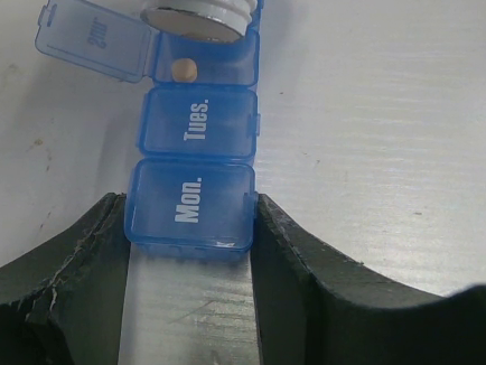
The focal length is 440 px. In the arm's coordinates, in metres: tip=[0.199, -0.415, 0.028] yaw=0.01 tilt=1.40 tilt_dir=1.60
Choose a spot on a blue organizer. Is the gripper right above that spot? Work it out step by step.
Blue organizer: at (192, 203)
Going straight down, the gripper lands at: (191, 205)
Error right in the image ≈ 0.001 m
Error up in the image ≈ -0.006 m
Image right, in the arm's axes = (cos(yaw), sin(yaw)) = (cos(0.01), sin(0.01)) = (1.000, 0.010)
Image up, in the arm's axes = (-sin(yaw), cos(yaw)) = (-0.010, 1.000)
Move = error right · image right + error up · image up = 0.001 · (1.000, 0.010) + (-0.006) · (-0.010, 1.000) = (0.001, -0.006) m
Target = tip + move = (0.199, -0.415) + (0.001, -0.006) = (0.200, -0.421) m
Distance to move = √(0.001² + (-0.006)²) = 0.006 m
Lined up (within 0.02 m)? 0.006 < 0.02, so yes
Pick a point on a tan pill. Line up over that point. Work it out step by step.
Tan pill: at (184, 66)
Going straight down, the gripper lands at: (191, 205)
Error right in the image ≈ -0.003 m
Error up in the image ≈ 0.048 m
Image right, in the arm's axes = (cos(yaw), sin(yaw)) = (cos(0.01), sin(0.01)) = (1.000, 0.010)
Image up, in the arm's axes = (-sin(yaw), cos(yaw)) = (-0.010, 1.000)
Move = error right · image right + error up · image up = -0.003 · (1.000, 0.010) + 0.048 · (-0.010, 1.000) = (-0.003, 0.048) m
Target = tip + move = (0.199, -0.415) + (-0.003, 0.048) = (0.196, -0.367) m
Distance to move = √((-0.003)² + 0.048²) = 0.048 m
Lined up before the move (within 0.02 m)? 0.048 ≥ 0.02, so no
